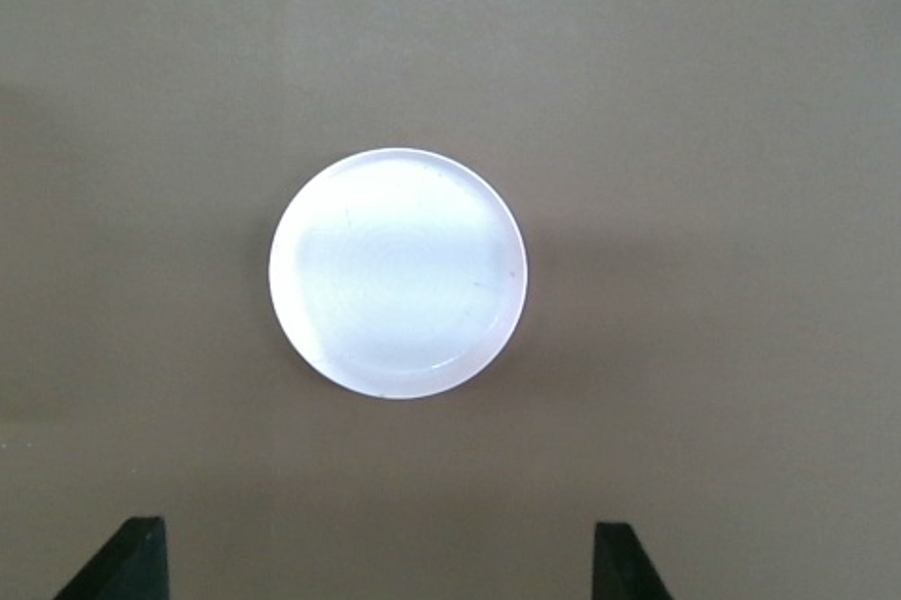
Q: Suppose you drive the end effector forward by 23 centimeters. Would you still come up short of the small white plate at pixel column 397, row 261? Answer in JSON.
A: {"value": true}
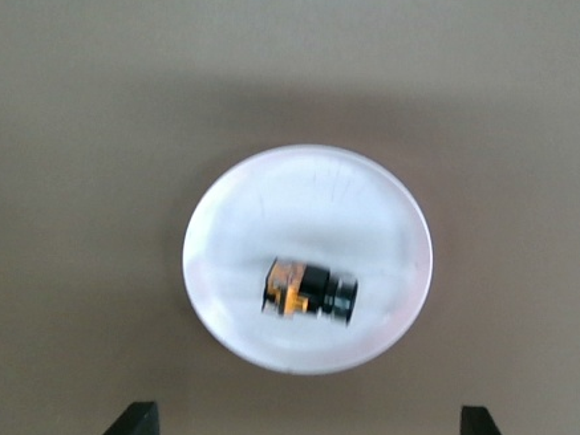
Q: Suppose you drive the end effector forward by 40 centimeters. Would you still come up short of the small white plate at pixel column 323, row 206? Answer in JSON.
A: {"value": false}
